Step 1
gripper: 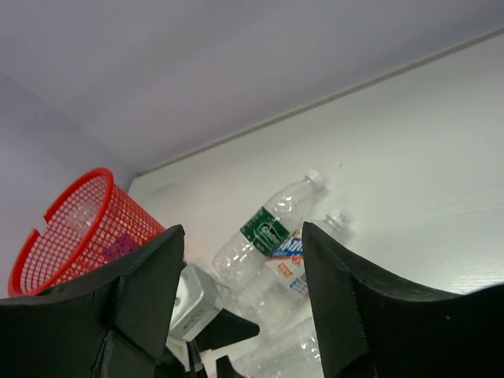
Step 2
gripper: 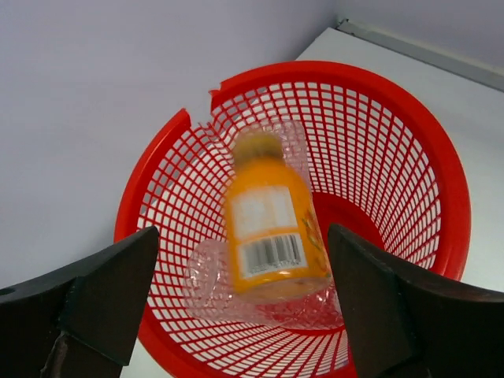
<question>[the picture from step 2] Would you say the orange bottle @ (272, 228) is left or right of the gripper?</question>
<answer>right</answer>
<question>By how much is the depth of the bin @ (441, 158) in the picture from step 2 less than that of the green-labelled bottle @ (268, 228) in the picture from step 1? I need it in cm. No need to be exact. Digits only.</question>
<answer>29</answer>
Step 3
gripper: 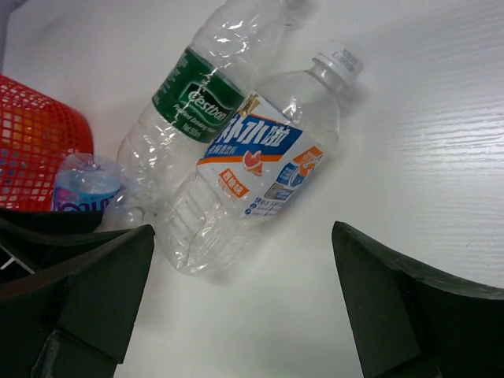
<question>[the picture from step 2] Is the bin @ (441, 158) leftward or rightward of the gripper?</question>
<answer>right</answer>
